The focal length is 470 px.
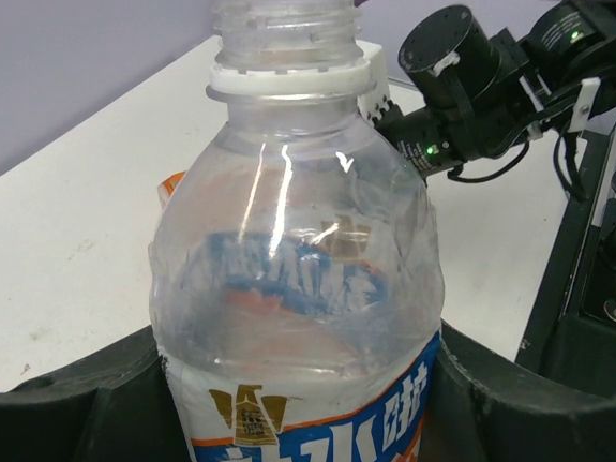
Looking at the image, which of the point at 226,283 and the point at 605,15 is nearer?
the point at 226,283

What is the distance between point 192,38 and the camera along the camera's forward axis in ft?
2.941

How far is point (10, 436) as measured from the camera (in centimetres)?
5.0

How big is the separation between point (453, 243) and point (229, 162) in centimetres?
50.5

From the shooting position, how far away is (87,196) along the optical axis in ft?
2.059

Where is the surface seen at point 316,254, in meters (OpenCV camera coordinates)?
(0.002, 0.004, 0.078)

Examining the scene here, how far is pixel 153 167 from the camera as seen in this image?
664 mm

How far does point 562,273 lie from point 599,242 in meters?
0.062

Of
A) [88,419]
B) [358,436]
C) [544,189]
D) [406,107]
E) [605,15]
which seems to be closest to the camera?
[88,419]

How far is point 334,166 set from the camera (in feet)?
0.270

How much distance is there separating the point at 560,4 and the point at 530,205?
12.23 inches

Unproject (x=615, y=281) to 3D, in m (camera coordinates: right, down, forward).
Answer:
(0.342, 0.056, 0.496)

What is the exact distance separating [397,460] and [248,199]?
0.061 metres

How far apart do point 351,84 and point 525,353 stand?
0.454 meters

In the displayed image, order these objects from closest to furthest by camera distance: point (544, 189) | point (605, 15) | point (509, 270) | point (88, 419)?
1. point (88, 419)
2. point (605, 15)
3. point (509, 270)
4. point (544, 189)

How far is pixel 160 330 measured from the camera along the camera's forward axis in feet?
0.300

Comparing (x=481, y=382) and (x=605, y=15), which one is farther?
(x=605, y=15)

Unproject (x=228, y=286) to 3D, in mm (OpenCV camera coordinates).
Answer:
(-13, 9, 79)

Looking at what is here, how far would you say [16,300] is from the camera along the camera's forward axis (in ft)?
1.703

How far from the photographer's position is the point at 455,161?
0.371 m

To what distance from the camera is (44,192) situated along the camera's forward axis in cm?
63.7
